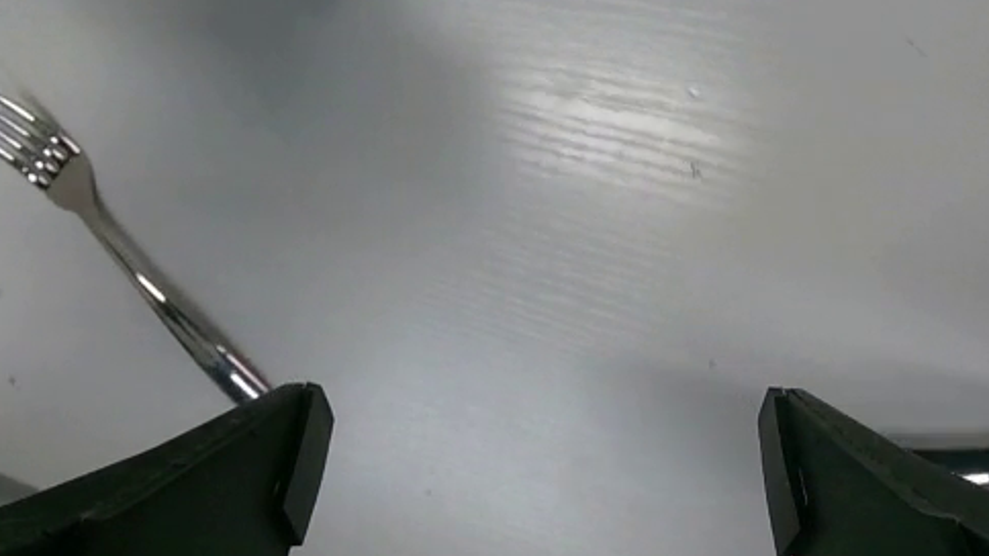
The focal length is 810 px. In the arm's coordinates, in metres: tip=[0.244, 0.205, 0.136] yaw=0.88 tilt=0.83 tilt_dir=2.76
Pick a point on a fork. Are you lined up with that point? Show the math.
Fork: pixel (15, 129)
Where the gripper would land, going straight down: (670, 330)
Gap right in the image: about -0.273 m
Gap up in the image: about 0.073 m
Image right, in the arm's axes = (cos(yaw), sin(yaw)) = (cos(0.88), sin(0.88)) = (0.637, 0.771)
Image up, in the arm's axes = (-sin(yaw), cos(yaw)) = (-0.771, 0.637)
Move = gap right * image right + gap up * image up = -0.273 * (0.637, 0.771) + 0.073 * (-0.771, 0.637) = (-0.230, -0.164) m
Target = tip + move = (0.244, 0.205) + (-0.230, -0.164) = (0.014, 0.041) m
Distance to move = sqrt((-0.230)^2 + (-0.164)^2) = 0.282 m
Lined up (within 0.02 m)? 0.282 >= 0.02, so no
